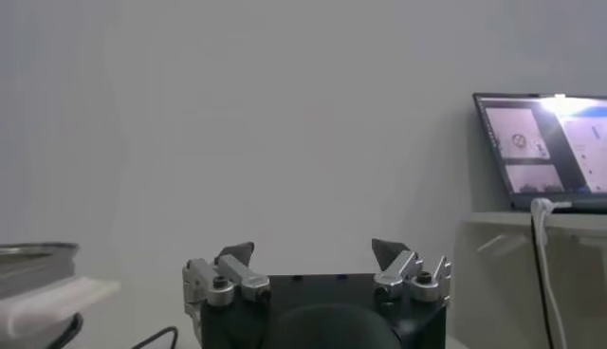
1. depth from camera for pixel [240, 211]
That's 0.57 m.
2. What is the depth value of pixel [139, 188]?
Roughly 0.54 m.
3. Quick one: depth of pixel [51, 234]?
It's about 0.51 m away.
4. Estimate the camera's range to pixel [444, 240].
0.64 m or so.
